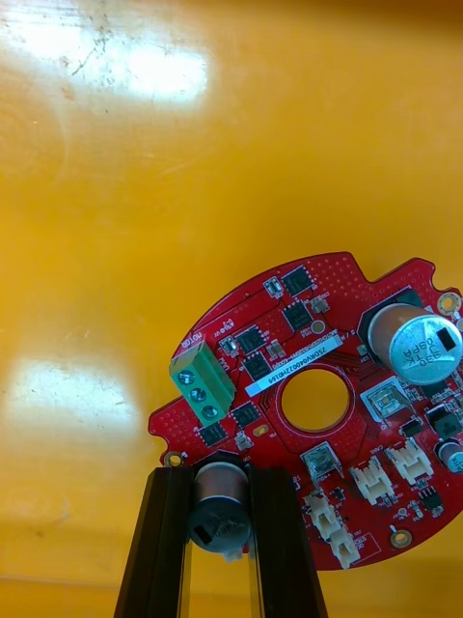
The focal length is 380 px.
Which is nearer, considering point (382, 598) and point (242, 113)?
point (242, 113)

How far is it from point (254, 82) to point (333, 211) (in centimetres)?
4.7

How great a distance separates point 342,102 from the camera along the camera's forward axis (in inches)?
4.48

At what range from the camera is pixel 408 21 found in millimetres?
106

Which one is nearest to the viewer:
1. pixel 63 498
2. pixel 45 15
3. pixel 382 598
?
pixel 45 15

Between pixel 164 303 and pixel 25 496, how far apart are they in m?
0.115

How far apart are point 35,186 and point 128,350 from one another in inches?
2.54

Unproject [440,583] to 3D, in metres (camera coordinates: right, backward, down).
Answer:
(0.109, -0.187, 0.142)

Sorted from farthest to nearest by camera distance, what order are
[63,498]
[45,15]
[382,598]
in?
[382,598] > [63,498] > [45,15]

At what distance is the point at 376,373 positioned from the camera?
0.370 feet

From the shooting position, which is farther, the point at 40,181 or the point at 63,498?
the point at 63,498

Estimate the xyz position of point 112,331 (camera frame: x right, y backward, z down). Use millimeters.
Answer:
(-41, -140, 12)

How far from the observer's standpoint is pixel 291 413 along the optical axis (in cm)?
11.8

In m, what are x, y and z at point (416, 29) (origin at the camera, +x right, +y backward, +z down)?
(0.055, -0.107, -0.077)

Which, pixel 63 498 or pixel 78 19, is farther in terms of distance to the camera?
pixel 63 498

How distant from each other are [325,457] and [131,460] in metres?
0.085

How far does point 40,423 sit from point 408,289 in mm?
147

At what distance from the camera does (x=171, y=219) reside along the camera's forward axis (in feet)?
0.413

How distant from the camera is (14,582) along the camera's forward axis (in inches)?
7.39

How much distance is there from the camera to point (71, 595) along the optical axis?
0.187 m

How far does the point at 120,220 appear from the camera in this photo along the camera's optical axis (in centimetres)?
12.6

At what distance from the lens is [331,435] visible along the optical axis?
0.118 m

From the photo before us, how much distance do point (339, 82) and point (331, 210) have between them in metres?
0.038
